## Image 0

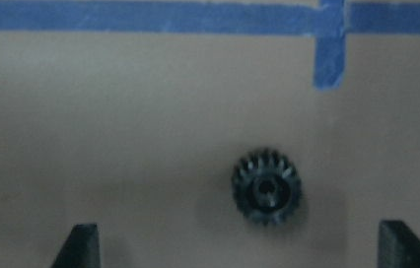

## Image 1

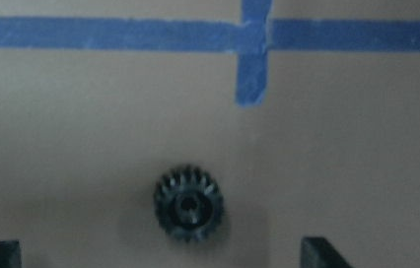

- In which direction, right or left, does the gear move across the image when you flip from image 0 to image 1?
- Left
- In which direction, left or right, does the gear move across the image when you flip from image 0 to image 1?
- Left
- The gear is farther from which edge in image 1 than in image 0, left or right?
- Right
